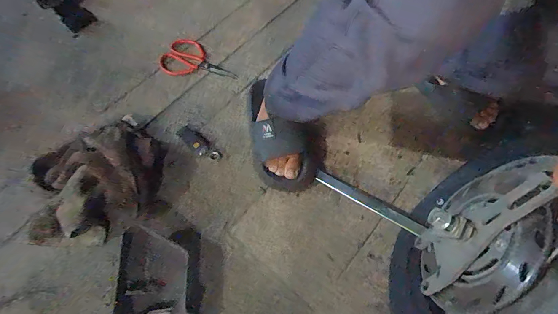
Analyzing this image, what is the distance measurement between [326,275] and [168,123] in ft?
1.46

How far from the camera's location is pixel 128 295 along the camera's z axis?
1.599 feet

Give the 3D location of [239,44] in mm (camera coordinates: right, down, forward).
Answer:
(-97, -277, 785)

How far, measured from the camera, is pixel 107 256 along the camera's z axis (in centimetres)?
55.3

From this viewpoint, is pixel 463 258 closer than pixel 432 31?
No

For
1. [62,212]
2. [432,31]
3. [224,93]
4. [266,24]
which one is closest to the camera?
[432,31]

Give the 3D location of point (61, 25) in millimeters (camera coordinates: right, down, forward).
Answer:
(-525, -318, 771)

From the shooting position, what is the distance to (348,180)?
630 mm

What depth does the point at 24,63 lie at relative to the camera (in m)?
0.61

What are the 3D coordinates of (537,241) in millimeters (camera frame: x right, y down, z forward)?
(249, 81, 308)

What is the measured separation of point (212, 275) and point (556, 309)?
1.496 feet

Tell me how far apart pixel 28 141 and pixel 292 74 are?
0.57 meters

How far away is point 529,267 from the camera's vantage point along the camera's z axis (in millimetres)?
303

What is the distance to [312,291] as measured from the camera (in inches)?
21.24

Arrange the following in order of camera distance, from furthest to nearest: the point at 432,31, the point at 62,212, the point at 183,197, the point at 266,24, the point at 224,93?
1. the point at 266,24
2. the point at 224,93
3. the point at 183,197
4. the point at 62,212
5. the point at 432,31

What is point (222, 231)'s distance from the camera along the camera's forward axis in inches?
22.98

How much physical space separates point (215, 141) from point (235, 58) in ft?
0.74

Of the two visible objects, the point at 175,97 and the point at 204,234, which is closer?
the point at 204,234

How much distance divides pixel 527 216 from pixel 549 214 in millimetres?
21

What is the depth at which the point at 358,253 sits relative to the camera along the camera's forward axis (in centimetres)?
56.6

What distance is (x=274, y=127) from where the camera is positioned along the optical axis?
601 millimetres

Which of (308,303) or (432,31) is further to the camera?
(308,303)

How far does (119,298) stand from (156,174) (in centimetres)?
21.6
